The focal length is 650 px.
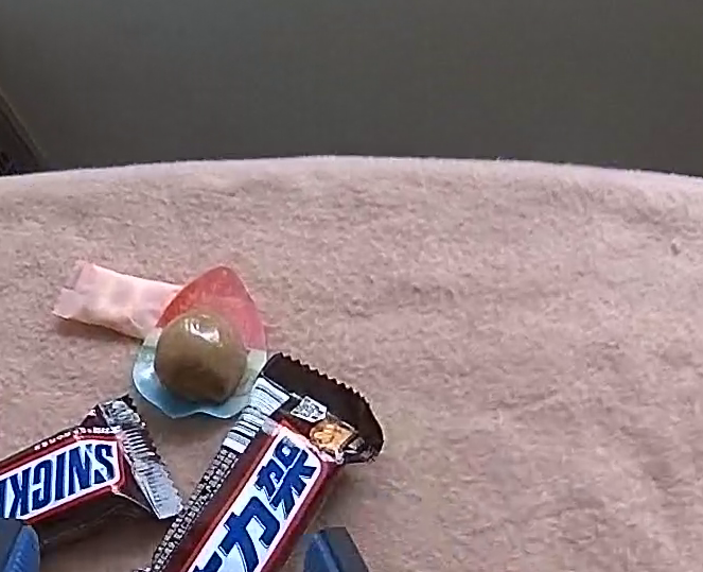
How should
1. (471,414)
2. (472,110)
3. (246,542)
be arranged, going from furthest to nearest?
(472,110) > (471,414) > (246,542)

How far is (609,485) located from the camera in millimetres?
158

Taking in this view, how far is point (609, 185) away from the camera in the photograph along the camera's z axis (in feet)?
0.70

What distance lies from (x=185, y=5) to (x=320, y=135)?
21.8 centimetres

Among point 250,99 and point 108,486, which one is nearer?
point 108,486

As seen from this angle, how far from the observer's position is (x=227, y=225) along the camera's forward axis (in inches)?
8.74

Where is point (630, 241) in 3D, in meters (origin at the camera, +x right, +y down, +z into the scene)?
(0.093, -0.017, 0.201)

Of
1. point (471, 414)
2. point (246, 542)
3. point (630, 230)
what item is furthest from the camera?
point (630, 230)

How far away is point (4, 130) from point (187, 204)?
0.68m

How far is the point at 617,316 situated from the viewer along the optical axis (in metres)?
0.18

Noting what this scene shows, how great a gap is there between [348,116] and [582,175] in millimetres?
541

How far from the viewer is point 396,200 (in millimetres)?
218

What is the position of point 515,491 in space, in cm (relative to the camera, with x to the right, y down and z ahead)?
(4.5, 5.0, 16.0)

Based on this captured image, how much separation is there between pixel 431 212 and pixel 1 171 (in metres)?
0.71

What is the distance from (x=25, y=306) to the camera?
0.21 meters

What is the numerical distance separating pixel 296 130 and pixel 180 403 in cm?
61.6

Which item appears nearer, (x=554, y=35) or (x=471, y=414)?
(x=471, y=414)

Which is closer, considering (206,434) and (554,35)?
(206,434)

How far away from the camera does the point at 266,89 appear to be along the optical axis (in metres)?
0.71

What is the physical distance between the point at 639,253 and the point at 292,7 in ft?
1.71

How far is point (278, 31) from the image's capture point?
0.65 m

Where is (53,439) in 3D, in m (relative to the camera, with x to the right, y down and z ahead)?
(-0.080, 0.042, 0.161)

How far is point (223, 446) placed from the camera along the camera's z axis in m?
0.16
